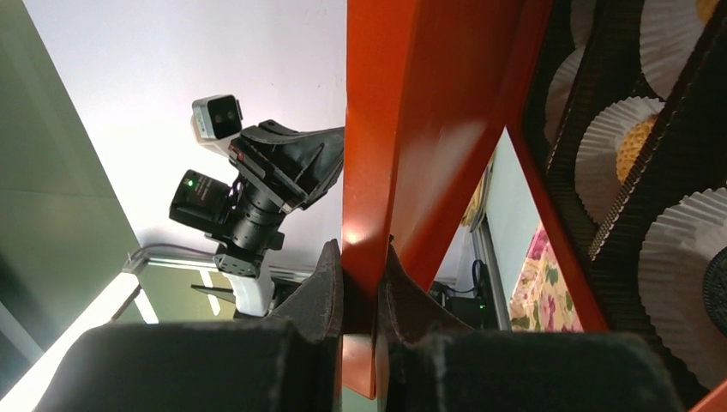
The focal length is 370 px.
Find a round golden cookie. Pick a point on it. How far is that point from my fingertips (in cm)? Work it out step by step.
Where the fingertips would meet: at (362, 248), depth ≈ 14.9 cm
Round golden cookie: at (632, 136), depth ≈ 23.7 cm
Ahead = object depth − fingertip depth = 23.7 − 14.9 = 8.8 cm
Right of the fingertips ≈ 17.3 cm
Down from the fingertips ≈ -6.2 cm
Total distance = √(ahead² + right² + down²) = √(8.8² + 17.3² + (-6.2)²) = 20.4 cm
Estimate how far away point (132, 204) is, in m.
1.000
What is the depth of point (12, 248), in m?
1.412
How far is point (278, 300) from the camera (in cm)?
68.3
